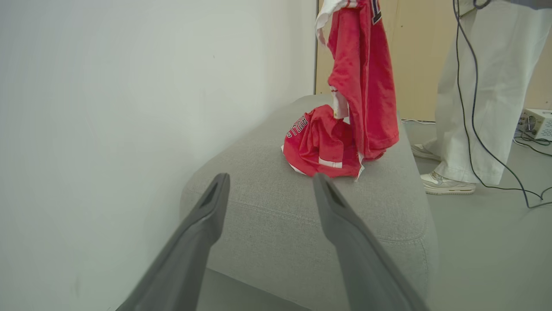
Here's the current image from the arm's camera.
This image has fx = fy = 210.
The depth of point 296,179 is 439 millimeters.
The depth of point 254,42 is 831 millimeters.
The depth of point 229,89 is 758 millimeters.
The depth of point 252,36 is 812 millimeters.
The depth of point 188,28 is 545 millimeters.
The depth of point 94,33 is 366 millimeters.
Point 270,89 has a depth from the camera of 1064 millimeters.
